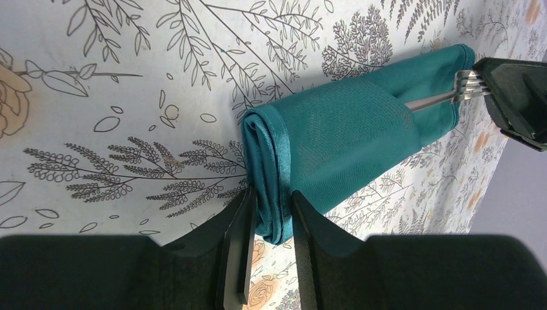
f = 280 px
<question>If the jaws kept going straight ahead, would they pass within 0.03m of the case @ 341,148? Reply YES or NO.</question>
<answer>NO</answer>
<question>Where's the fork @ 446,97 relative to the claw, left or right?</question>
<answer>right</answer>
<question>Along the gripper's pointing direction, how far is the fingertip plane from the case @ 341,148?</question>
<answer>0.026m</answer>
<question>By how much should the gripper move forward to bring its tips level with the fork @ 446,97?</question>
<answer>0.118m</answer>
